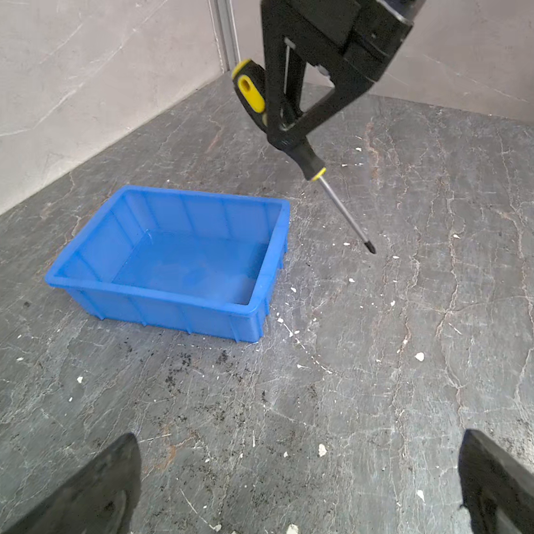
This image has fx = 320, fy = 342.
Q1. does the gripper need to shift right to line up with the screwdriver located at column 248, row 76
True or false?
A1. False

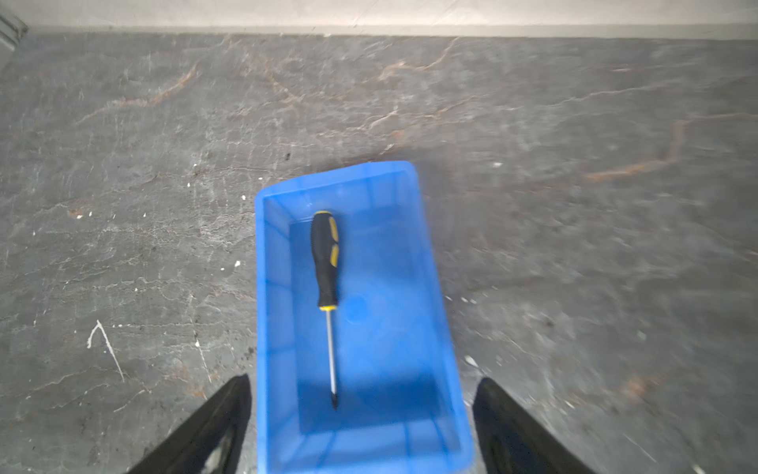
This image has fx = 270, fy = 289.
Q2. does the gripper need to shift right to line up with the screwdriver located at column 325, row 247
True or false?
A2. False

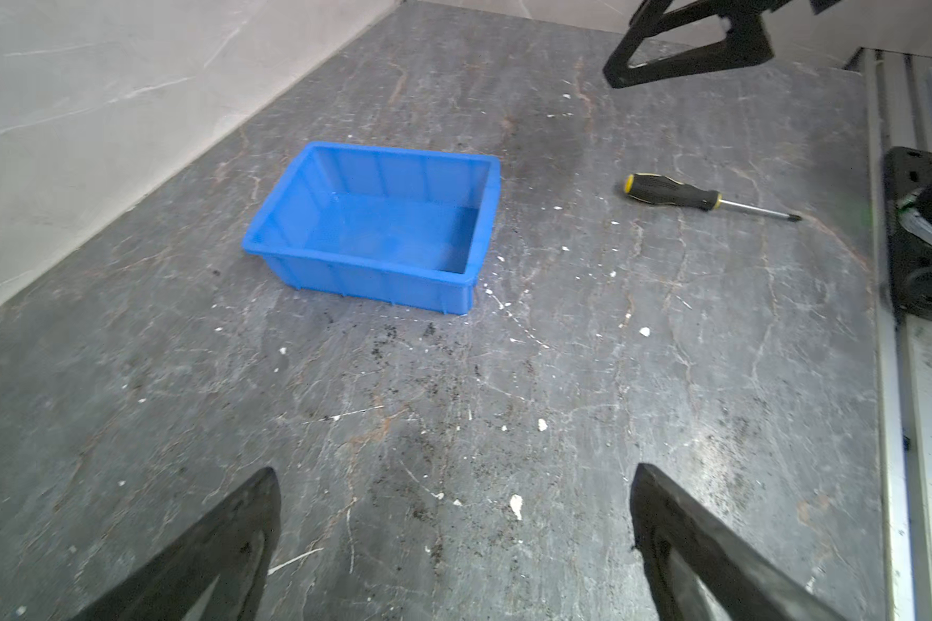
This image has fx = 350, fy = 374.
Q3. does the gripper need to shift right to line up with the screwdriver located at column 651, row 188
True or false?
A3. True

